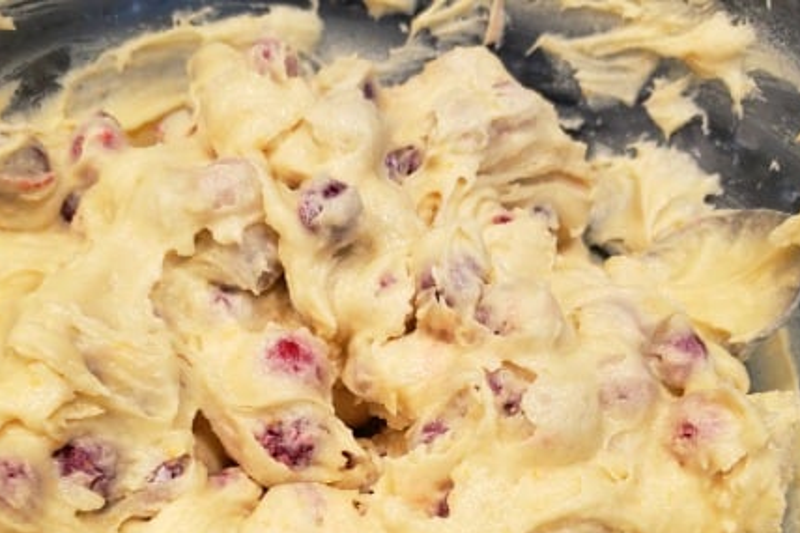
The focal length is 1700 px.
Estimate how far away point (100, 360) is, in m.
0.30
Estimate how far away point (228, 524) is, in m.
0.30
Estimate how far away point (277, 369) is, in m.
0.31
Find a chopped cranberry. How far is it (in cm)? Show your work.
Pixel: (705, 434)
Endpoints: (679, 399), (729, 466)
Span in the image = √((729 - 679)² + (466 - 399)²) = 84 px
Physical span ≈ 1.5 cm
Distance from the camera = focal length × physical span / span in the image = 1700 × 1.5 / 84 = 30.4 cm
